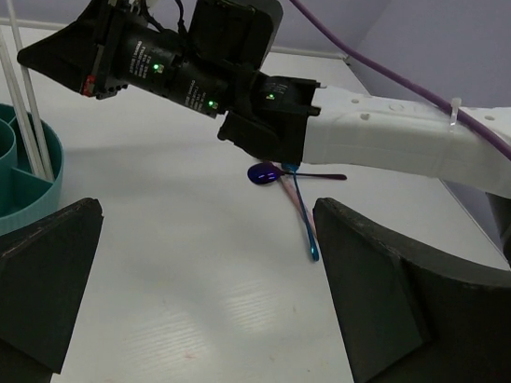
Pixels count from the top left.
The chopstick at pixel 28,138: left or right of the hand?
left
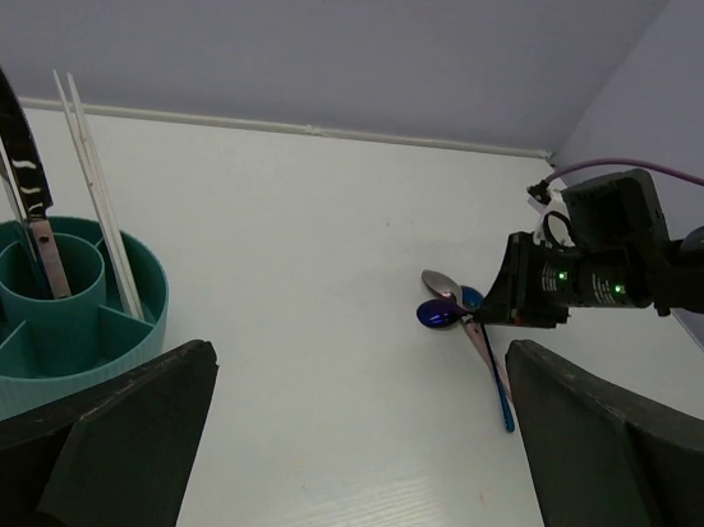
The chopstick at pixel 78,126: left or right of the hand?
left
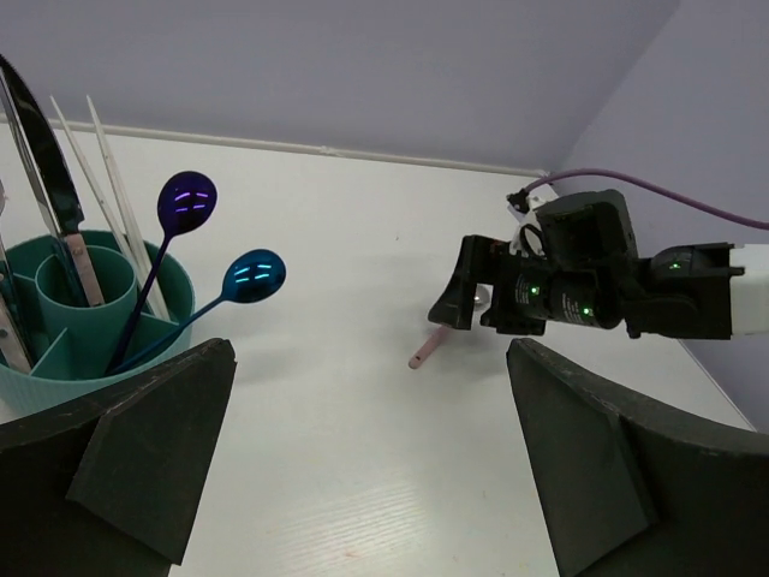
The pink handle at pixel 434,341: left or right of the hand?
right
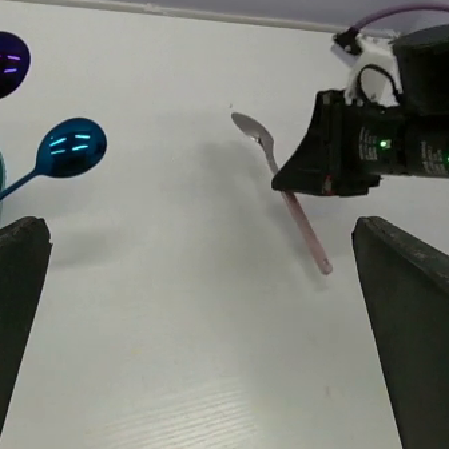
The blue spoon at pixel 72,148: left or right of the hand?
left
